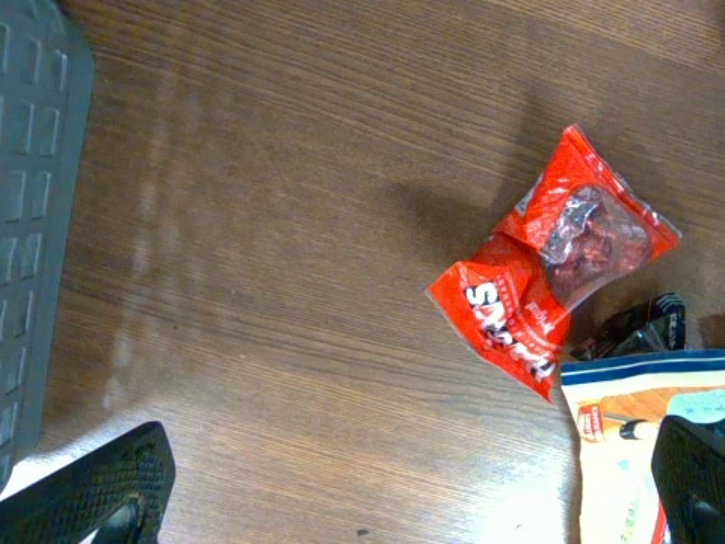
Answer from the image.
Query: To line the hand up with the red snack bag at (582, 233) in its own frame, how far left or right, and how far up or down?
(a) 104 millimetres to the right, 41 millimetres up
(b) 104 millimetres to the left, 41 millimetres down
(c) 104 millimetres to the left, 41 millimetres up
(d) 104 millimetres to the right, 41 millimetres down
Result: (d)
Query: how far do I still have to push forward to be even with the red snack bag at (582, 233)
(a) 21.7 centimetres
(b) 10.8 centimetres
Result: (a)
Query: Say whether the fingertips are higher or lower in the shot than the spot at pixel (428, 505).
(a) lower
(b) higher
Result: (b)
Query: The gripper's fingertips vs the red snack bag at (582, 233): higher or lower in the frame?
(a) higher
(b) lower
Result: (b)
